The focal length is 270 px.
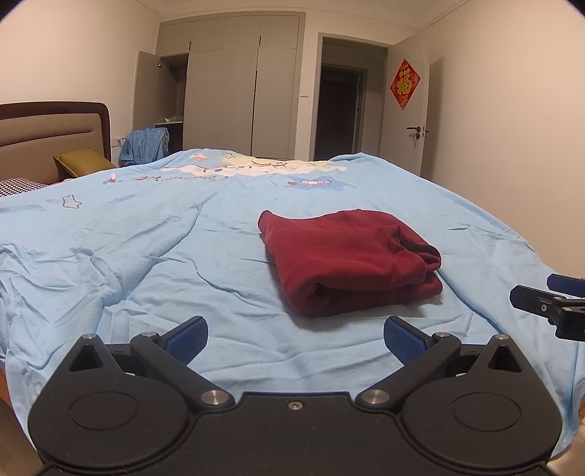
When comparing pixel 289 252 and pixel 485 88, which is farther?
pixel 485 88

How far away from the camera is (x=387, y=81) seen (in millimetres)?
2502

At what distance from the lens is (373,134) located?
3.87 metres

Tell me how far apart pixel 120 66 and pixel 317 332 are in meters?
3.01

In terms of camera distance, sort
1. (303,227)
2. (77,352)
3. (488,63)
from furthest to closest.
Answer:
1. (488,63)
2. (303,227)
3. (77,352)

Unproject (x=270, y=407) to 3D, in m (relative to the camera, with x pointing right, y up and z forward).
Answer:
(-0.006, -0.036, 0.057)

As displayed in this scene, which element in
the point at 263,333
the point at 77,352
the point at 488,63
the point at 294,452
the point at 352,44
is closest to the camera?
the point at 294,452

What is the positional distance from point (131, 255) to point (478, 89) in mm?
2521

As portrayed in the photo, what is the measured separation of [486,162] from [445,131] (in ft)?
2.25

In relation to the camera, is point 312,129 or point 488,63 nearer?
point 488,63

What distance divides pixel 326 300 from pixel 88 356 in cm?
23.3

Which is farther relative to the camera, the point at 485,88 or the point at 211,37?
the point at 211,37

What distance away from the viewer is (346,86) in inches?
153.59

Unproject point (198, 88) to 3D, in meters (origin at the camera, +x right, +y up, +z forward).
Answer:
(-1.099, 1.836, 2.522)

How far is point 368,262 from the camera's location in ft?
0.99

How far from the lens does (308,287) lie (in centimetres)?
26.5

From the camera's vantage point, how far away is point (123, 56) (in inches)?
70.15

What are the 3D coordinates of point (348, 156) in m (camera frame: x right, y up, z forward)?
(0.343, 0.642, 1.731)

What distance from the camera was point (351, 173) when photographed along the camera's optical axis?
1268 millimetres

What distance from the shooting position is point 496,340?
0.08 metres

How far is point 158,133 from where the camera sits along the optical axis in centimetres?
231.0

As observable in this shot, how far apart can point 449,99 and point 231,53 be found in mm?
2333

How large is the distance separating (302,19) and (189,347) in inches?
133.58
